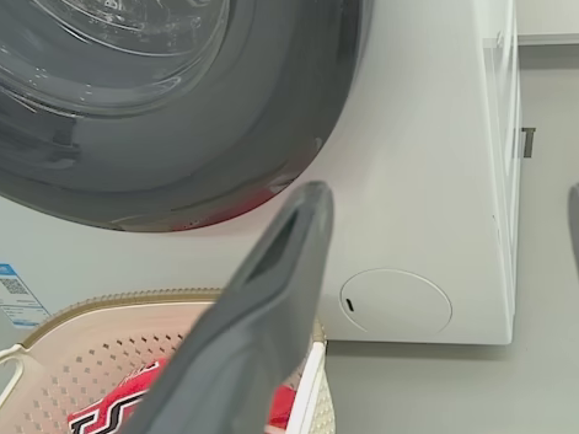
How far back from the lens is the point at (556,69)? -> I'd say 38.1 inches.
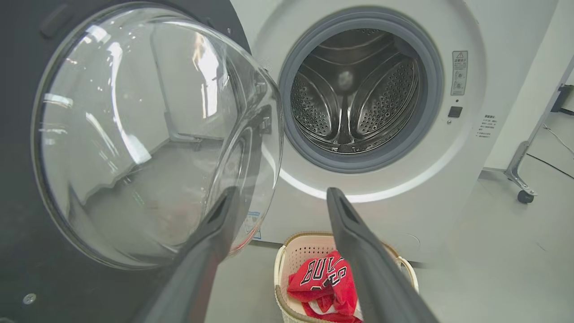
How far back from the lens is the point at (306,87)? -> I'd say 30.1 inches.
